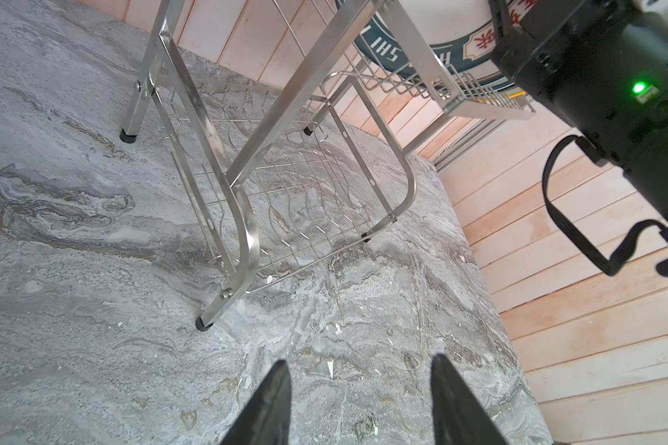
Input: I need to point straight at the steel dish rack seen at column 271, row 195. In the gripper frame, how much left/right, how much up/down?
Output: Left: 0.136 meters, then down: 0.132 meters.
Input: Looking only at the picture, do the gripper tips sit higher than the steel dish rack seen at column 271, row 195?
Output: No.
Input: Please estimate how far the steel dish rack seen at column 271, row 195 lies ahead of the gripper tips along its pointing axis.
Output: Approx. 0.358 meters.
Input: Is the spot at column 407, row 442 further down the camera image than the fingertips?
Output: Yes.
